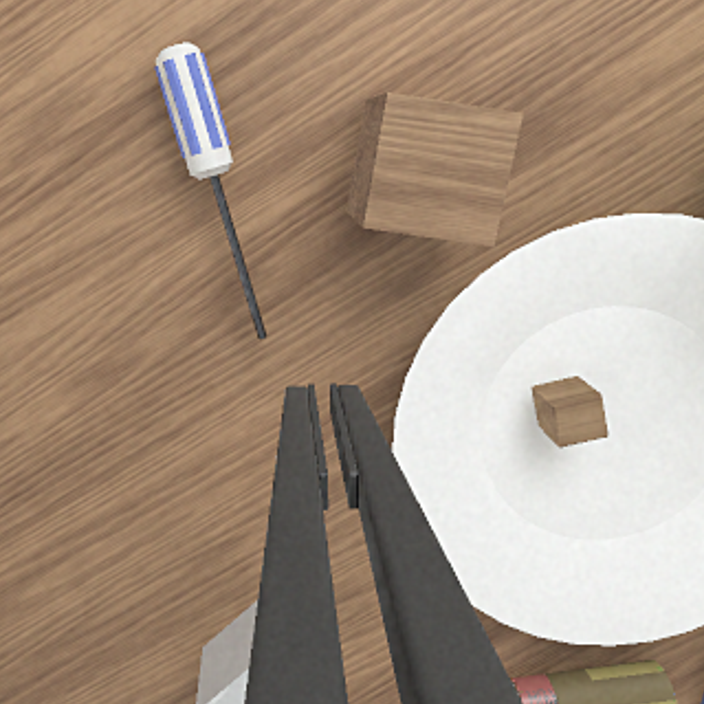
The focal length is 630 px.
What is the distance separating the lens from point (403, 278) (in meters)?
0.284

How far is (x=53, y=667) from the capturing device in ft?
1.076

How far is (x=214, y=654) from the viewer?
0.321m

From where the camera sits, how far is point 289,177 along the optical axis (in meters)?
0.262

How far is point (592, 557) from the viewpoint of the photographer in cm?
33.5

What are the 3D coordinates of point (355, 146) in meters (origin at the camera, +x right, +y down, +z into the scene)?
(0.001, -0.089, 0.261)

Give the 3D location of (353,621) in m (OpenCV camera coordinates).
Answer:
(-0.003, 0.129, 0.340)

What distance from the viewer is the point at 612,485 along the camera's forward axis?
12.87 inches

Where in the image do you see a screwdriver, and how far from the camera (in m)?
(203, 139), 0.234 m

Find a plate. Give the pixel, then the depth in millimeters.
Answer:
(685,416), 320 millimeters

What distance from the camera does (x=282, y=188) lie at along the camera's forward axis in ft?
0.863

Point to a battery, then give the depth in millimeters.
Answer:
(597, 694), 347 millimeters

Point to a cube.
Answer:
(432, 168)

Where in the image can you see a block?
(570, 412)

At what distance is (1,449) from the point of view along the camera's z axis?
0.937 feet
